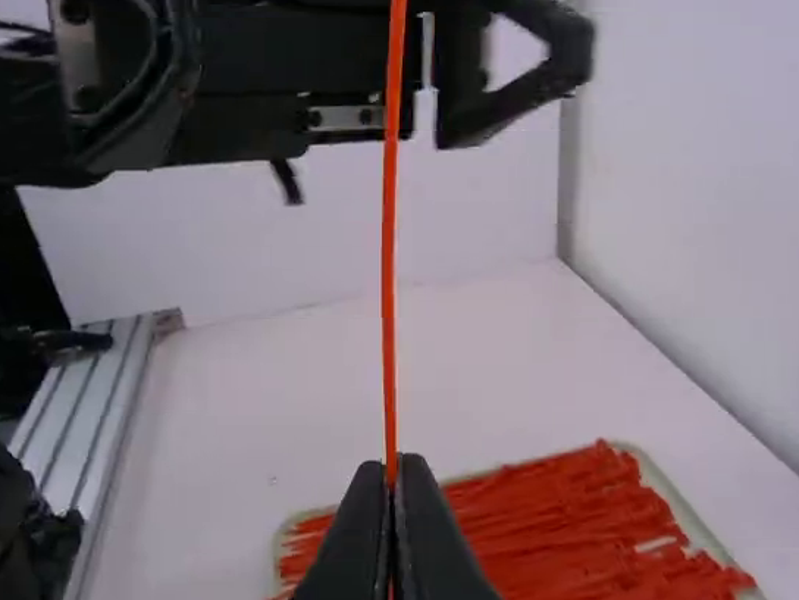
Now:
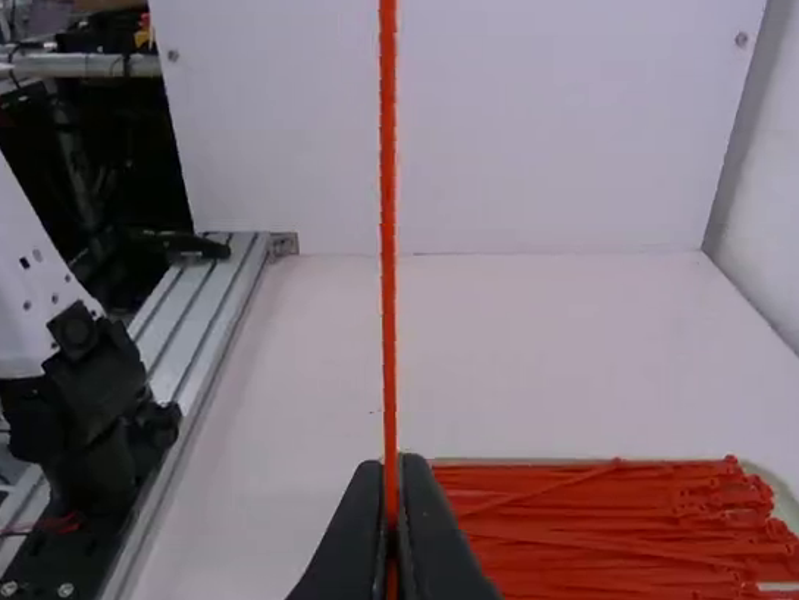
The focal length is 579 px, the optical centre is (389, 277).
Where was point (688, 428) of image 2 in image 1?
[564, 423]
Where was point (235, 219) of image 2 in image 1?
[114, 307]
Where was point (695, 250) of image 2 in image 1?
[551, 258]
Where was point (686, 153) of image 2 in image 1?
[525, 176]
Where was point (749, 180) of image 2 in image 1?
[581, 191]
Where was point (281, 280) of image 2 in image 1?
[170, 358]
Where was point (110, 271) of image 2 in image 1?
out of view
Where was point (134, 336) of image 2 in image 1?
[20, 446]
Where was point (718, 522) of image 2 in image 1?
[597, 501]
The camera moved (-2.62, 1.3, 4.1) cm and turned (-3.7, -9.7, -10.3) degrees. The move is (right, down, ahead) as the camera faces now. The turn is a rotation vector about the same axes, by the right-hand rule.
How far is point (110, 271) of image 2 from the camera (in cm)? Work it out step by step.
In image 1: out of view, so can't triangulate
Estimated depth ≈ 210.7 cm
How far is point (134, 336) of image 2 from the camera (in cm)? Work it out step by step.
In image 1: (20, 446)
Lens distortion: small
Corrected for the turn = (20, 446) rotated by (3.7, 9.7, 10.3) degrees = (131, 340)
Parallax in y = 340 − 336 = 4 px, too small to triangulate
Estimated depth ≈ 66.1 cm
